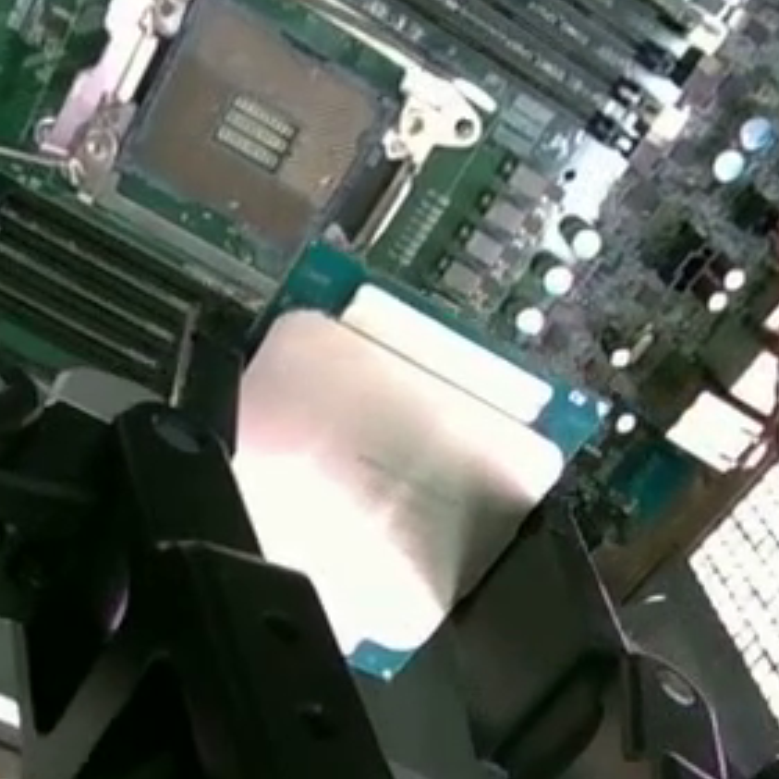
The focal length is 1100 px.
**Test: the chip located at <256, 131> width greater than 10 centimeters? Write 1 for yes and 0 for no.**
0

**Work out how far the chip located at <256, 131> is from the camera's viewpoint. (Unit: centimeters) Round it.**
29 centimeters

